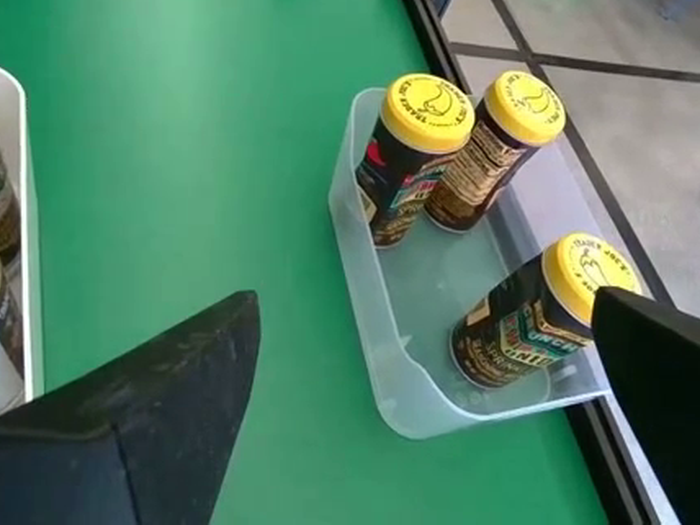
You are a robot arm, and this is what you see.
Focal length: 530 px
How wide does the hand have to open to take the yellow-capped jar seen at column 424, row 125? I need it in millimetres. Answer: Approximately 45 mm.
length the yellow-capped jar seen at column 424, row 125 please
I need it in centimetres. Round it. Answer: I'd guess 9 cm.
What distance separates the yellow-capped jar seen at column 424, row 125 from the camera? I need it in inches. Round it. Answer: About 11 in.
